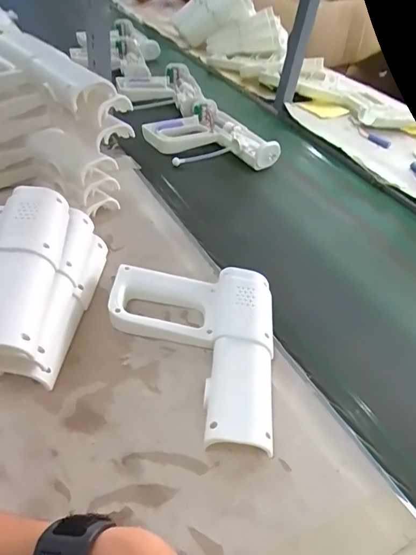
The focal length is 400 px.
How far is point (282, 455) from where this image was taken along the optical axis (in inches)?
14.22

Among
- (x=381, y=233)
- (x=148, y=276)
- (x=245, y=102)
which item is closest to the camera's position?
(x=148, y=276)

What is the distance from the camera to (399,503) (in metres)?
0.34

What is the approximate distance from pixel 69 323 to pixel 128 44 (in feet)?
3.17

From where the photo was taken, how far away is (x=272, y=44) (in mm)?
1105

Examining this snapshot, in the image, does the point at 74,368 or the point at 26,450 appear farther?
the point at 74,368

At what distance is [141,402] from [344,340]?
426 mm

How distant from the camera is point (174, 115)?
837 millimetres

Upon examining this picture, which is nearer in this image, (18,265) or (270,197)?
(18,265)

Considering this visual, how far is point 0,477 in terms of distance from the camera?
0.33 m

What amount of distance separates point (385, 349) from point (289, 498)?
41.8 cm

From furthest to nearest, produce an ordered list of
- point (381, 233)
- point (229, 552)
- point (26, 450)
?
point (381, 233)
point (26, 450)
point (229, 552)

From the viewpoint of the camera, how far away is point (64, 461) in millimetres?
347

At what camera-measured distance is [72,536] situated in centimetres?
23.3

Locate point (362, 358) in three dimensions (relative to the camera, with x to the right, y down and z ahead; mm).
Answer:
(263, 139, 689)

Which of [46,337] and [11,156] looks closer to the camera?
[46,337]

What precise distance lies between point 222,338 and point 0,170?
0.38 m

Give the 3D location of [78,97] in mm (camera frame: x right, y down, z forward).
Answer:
(-151, -210, 472)

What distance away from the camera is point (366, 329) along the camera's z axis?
2.249 ft

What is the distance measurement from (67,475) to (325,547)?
21.5 cm

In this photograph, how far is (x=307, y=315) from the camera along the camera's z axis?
69.5 cm

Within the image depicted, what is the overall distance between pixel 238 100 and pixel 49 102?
633 millimetres

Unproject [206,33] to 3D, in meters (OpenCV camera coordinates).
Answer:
(-0.004, -0.742, 1.229)
